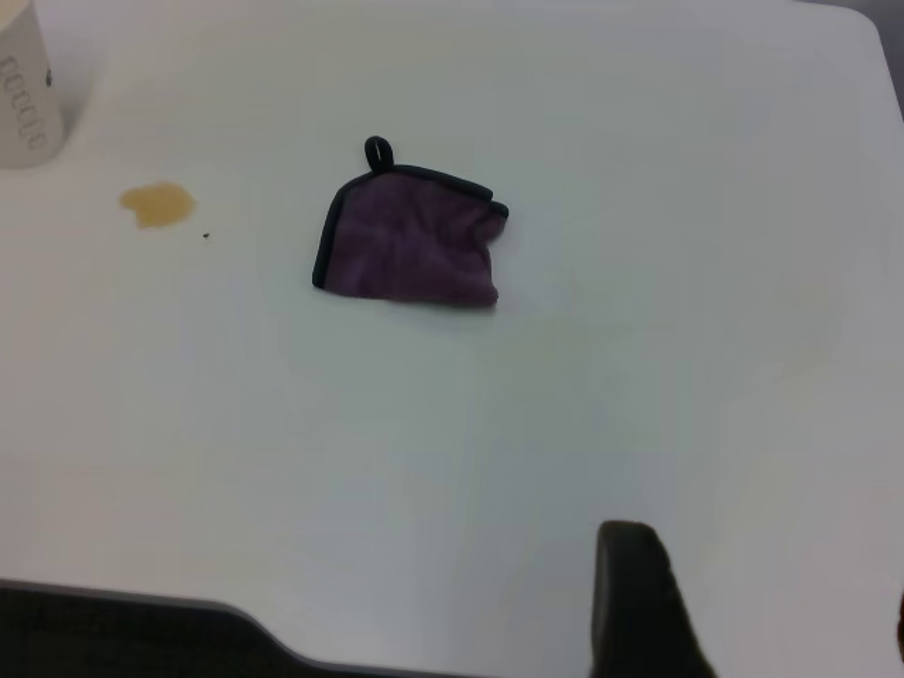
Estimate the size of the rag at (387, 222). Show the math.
Real span: about 11.2 cm
Edges: (330, 209), (489, 246)
Apparent span = sqrt((489 - 330)^2 + (246 - 209)^2) = 163 px
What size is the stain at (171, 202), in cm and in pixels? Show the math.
Real span: about 4.2 cm
Edges: (132, 210), (194, 198)
Apparent span = sqrt((194 - 132)^2 + (210 - 198)^2) = 63 px
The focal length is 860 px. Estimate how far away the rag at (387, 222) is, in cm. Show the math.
Distance = focal length * real span / apparent span = 860 * 11.2 / 163 = 59.1 cm
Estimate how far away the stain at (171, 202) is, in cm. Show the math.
Distance = focal length * real span / apparent span = 860 * 4.2 / 63 = 57.3 cm
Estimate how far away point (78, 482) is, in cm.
48.7
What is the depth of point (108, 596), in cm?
45.8
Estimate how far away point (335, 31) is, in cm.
69.0
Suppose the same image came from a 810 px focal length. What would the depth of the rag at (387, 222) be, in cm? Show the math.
Distance = focal length * real span / apparent span = 810 * 11.2 / 163 = 55.7 cm
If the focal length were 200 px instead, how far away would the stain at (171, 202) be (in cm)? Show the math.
Distance = focal length * real span / apparent span = 200 * 4.2 / 63 = 13.3 cm
